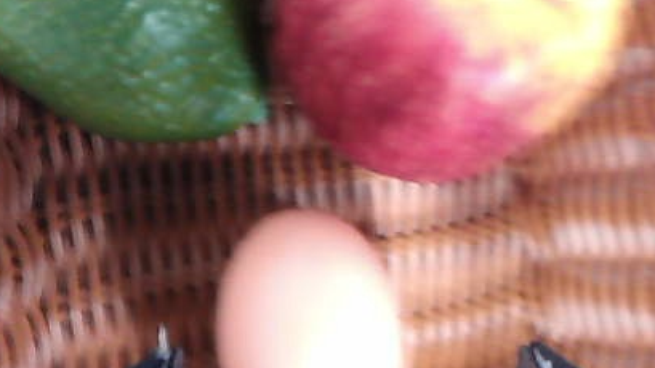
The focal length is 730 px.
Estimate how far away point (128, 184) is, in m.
0.191
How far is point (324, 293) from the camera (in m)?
0.159
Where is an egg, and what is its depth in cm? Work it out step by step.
Position in the image: (309, 338)
Edges: (219, 354), (401, 328)
Span in the image = √((401 - 219)² + (354 - 328)²) = 184 px
True span ≈ 4.2 cm
Depth = focal length · true span / span in the image = 730 · 4.2 / 184 = 16.7 cm
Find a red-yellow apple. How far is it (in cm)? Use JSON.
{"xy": [452, 0], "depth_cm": 12.9}
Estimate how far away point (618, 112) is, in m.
0.176
